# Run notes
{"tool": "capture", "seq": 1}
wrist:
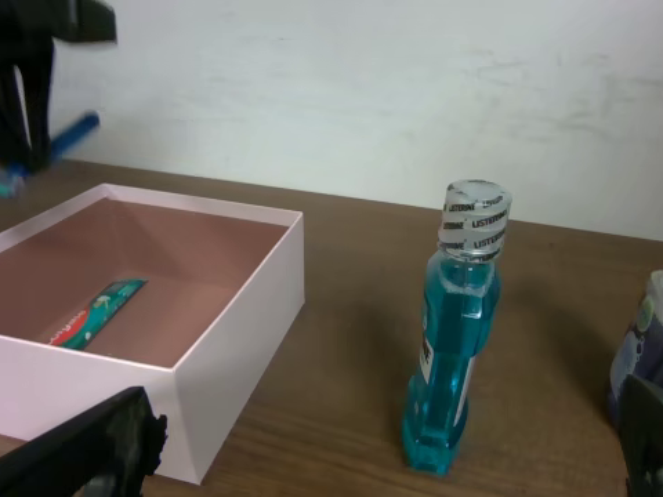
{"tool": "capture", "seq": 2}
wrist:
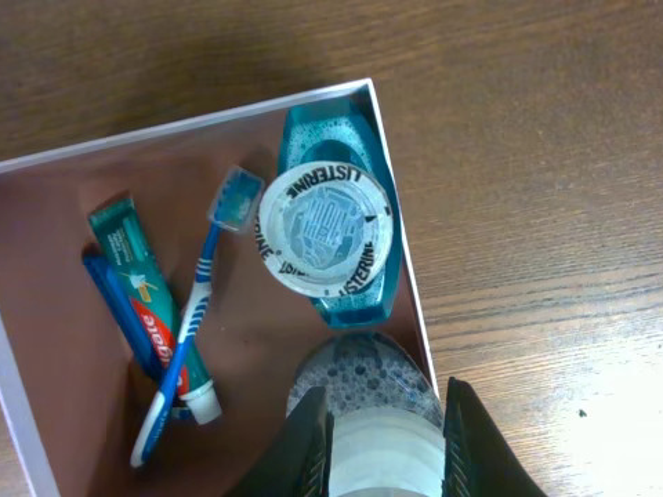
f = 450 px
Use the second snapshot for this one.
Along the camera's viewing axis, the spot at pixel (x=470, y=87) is 258 mm out.
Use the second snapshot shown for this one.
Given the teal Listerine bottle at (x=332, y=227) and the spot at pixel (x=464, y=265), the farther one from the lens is the spot at pixel (x=464, y=265).
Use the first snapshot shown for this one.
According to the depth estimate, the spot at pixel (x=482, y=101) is 536 mm from the camera.
